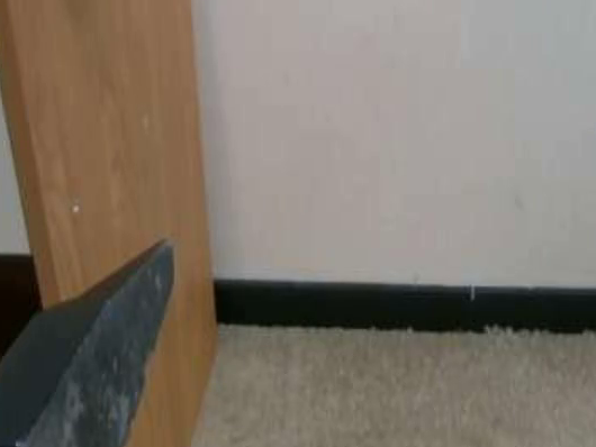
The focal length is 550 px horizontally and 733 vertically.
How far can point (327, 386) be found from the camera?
69.4cm

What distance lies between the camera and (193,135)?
63.7 centimetres

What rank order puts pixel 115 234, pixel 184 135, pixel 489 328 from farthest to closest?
pixel 489 328
pixel 184 135
pixel 115 234

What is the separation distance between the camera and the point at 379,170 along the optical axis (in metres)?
0.69

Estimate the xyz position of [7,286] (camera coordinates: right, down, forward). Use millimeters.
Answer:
(-362, 58, 731)

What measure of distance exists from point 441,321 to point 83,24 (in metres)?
0.55

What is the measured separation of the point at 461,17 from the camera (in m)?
0.61

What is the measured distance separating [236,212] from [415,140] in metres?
0.24

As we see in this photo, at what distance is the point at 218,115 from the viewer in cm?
68.2

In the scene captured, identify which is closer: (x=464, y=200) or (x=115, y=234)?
(x=115, y=234)

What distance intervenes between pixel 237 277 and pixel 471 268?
0.32 metres

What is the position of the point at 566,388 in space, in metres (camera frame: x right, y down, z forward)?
(0.339, 0.157, 0.671)

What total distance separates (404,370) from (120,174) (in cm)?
42.4

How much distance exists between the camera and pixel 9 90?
31.2 cm

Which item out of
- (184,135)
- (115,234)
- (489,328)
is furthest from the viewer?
(489,328)

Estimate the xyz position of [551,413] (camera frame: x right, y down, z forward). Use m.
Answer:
(0.308, 0.174, 0.646)

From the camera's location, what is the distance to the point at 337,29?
632 mm

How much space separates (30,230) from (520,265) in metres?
0.59

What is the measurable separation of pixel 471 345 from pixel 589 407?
0.514 ft

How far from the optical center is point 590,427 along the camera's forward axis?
24.58 inches

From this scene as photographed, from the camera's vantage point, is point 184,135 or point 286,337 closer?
point 184,135

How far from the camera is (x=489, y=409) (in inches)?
25.79

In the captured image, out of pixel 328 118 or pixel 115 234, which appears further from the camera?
pixel 328 118
